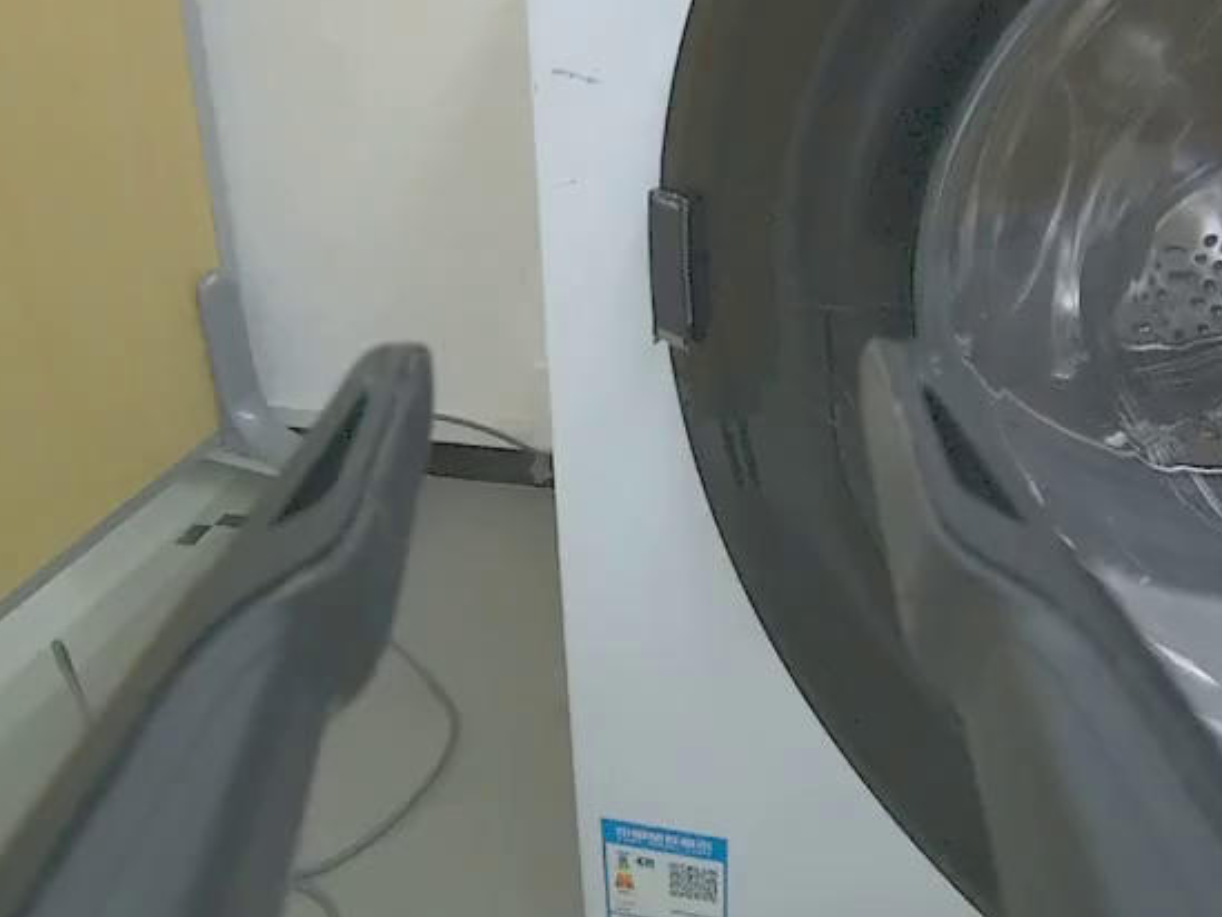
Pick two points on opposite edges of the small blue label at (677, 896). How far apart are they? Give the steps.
Physical span ≈ 6.5 cm
Edge pixels: (608, 895), (726, 898)
Span in pixels = sqrt((726 - 608)^2 + (898 - 895)^2) = 118 px
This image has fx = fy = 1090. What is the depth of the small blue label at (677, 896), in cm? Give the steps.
Distance = focal length * physical span / span in pixels = 1090 * 6.5 / 118 = 60.0 cm
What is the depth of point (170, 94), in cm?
97.9
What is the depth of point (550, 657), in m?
0.886
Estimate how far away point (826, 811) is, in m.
0.530
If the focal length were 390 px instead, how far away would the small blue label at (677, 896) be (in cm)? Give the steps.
Distance = focal length * physical span / span in pixels = 390 * 6.5 / 118 = 21.5 cm
